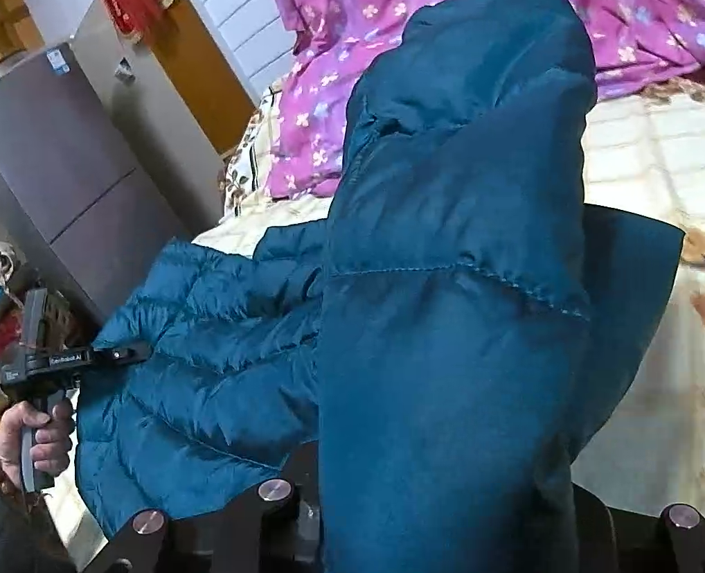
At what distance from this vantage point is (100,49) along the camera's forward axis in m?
1.602

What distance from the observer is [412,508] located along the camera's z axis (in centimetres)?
5.9

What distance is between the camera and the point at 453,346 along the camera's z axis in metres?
0.069

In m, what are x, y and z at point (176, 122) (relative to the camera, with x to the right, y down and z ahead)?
(-0.808, -0.731, 1.710)

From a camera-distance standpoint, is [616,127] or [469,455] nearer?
[469,455]

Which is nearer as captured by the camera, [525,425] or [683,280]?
[525,425]

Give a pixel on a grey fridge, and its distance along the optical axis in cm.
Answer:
(56,181), 129.4 cm

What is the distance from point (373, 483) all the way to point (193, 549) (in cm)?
3.7

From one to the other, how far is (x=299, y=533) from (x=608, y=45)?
96.7 centimetres

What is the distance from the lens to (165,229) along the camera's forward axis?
1709 mm

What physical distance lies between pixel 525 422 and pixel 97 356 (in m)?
0.416

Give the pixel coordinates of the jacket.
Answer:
(458, 258)

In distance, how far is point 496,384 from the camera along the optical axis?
2.48 inches

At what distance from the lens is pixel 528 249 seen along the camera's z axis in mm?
71

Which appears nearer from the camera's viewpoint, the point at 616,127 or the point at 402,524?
the point at 402,524

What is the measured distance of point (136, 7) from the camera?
1.231 m

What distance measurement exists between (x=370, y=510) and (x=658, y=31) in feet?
3.155

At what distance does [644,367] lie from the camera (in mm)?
218

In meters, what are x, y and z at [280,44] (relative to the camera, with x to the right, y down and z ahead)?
(-0.262, -0.801, 1.251)
